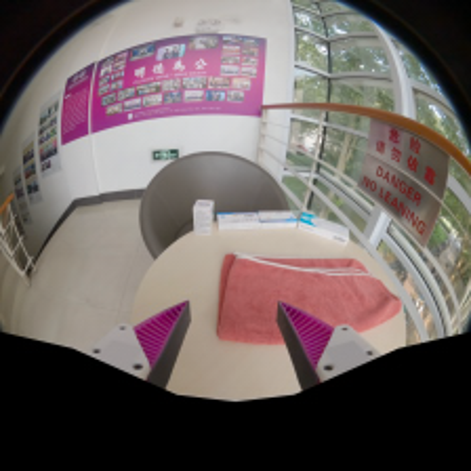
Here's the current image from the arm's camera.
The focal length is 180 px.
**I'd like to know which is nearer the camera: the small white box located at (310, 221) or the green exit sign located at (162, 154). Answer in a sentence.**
Of the small white box located at (310, 221) and the green exit sign located at (162, 154), the camera is closer to the small white box.

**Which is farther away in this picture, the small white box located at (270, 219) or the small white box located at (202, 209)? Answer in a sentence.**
Of the small white box located at (270, 219) and the small white box located at (202, 209), the one sitting further away is the small white box located at (270, 219).

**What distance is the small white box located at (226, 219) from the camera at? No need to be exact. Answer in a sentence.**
The distance between the lens and the small white box located at (226, 219) is 19 in.

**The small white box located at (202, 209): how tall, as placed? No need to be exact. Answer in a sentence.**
In this pose, the height of the small white box located at (202, 209) is 3 in.

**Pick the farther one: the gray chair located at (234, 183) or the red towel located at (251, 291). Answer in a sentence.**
In this photo, of the gray chair located at (234, 183) and the red towel located at (251, 291), the more distant one is the gray chair.

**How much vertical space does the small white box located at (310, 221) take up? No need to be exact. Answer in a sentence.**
In this pose, the height of the small white box located at (310, 221) is 1 in.

